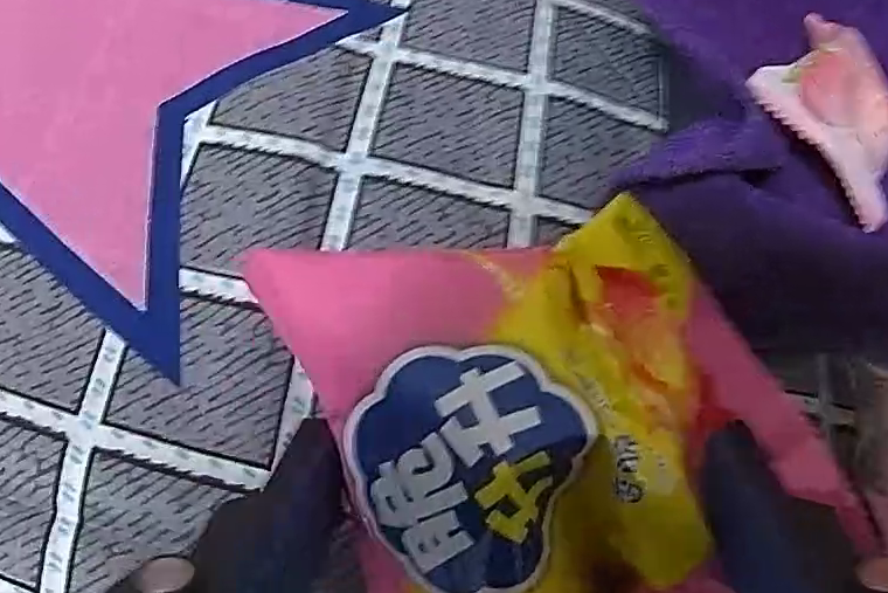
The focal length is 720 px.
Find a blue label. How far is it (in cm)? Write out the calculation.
Pixel: (466, 442)
Edges: (347, 423), (553, 503)
Size in the image = √((553 - 347)² + (503 - 423)²) = 221 px
Real size ≈ 3.3 cm
Depth = focal length · real size / size in the image = 720 · 3.3 / 221 = 10.8 cm
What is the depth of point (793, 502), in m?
0.089
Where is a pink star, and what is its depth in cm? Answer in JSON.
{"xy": [57, 62], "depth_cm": 16.1}
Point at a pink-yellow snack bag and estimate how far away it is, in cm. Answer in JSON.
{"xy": [519, 411], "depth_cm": 10.2}
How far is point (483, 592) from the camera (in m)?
0.100
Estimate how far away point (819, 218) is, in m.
0.153
